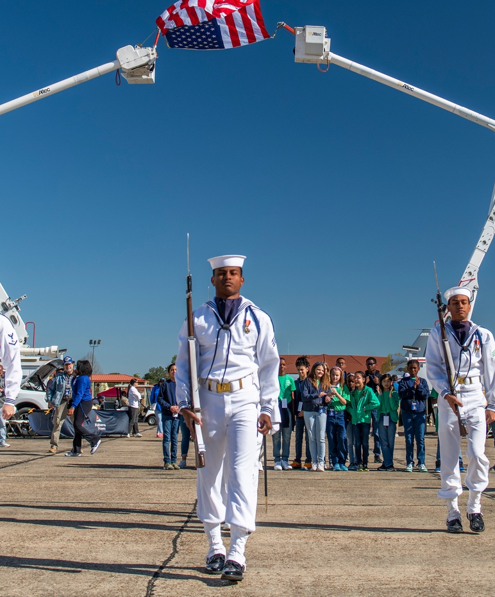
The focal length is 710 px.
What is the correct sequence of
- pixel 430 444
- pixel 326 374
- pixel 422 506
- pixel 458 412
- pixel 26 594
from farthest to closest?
pixel 430 444 > pixel 326 374 > pixel 422 506 > pixel 458 412 > pixel 26 594

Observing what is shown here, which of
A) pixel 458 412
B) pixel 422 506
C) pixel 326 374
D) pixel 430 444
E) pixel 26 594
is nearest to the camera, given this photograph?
pixel 26 594

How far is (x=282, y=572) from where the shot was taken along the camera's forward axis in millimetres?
4589

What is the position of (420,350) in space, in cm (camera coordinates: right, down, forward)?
(745, 222, 3088)

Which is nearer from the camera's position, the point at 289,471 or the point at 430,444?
the point at 289,471

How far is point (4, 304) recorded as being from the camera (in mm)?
21002

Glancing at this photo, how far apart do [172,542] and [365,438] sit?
283 inches

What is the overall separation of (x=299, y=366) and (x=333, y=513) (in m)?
5.09

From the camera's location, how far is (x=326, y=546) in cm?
547

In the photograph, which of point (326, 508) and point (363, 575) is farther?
point (326, 508)

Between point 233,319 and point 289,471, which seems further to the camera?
point 289,471

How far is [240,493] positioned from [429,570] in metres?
1.34

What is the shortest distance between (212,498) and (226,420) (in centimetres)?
53

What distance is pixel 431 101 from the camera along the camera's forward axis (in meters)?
21.0

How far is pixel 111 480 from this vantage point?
10.1m

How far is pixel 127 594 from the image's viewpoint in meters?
4.00

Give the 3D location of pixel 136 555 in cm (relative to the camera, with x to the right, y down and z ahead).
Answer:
(-79, 183, 508)

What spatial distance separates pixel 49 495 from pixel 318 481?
3.96m

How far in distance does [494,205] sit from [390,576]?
17804 mm

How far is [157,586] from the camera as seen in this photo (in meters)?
4.18

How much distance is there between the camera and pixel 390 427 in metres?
12.2

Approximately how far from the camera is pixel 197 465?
4.83 metres

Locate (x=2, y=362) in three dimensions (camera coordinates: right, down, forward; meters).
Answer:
(-2.19, 0.57, 6.30)
